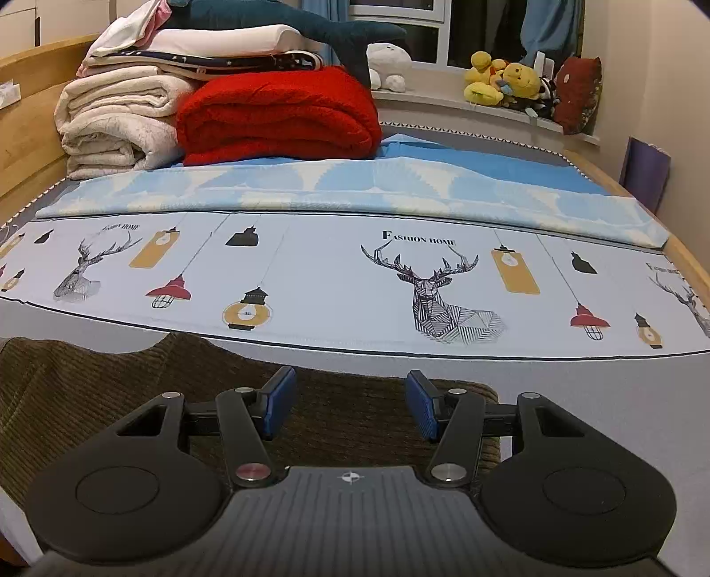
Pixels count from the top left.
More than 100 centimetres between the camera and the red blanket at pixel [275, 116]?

No.

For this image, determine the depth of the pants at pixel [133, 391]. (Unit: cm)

28.6

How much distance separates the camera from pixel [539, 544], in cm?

3.6

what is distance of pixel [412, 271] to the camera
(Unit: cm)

49.2

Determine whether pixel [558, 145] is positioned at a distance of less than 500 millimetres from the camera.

No.

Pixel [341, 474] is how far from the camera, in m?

0.058

